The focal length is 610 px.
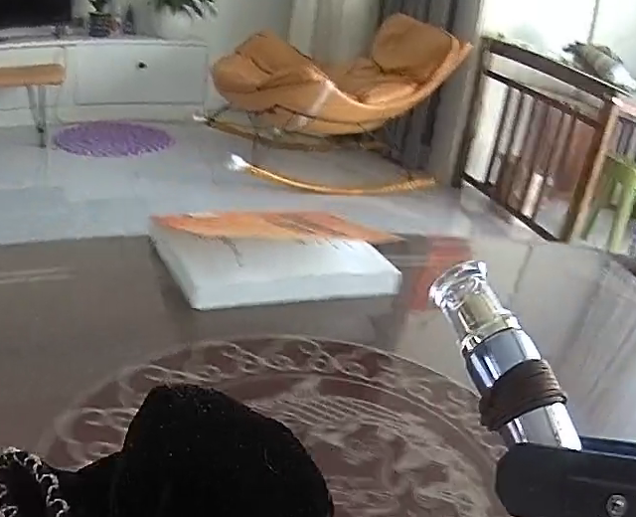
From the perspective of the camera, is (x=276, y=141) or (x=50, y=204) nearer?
(x=50, y=204)

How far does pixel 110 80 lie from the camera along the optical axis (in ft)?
8.801

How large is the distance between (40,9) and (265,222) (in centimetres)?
253.6

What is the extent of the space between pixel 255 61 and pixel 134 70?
0.680 m

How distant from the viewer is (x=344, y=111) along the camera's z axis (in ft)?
7.101

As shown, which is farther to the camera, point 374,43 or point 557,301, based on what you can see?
point 374,43

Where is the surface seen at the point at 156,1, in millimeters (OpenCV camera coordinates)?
(-678, -1263, 2703)

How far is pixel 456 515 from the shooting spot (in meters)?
0.362

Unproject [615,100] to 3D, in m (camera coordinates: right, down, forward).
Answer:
(1.079, -0.606, 1.966)

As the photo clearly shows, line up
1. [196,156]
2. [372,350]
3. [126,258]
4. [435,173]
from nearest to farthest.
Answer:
1. [372,350]
2. [126,258]
3. [196,156]
4. [435,173]

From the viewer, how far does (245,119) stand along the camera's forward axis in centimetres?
257.1

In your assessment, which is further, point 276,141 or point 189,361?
point 276,141

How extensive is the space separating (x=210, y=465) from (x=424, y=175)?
2746 mm

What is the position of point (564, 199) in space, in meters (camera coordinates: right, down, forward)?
(1.004, -0.281, 2.343)

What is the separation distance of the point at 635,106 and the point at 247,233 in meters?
2.007

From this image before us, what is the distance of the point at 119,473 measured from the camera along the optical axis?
0.340 ft

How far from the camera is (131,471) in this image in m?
0.104

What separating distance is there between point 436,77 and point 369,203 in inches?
22.24

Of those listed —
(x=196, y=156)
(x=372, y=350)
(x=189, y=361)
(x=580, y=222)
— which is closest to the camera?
(x=189, y=361)

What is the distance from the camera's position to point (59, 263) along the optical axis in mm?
531

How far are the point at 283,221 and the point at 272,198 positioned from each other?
158.0cm

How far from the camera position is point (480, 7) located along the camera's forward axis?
2461 millimetres

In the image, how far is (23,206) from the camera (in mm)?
1873
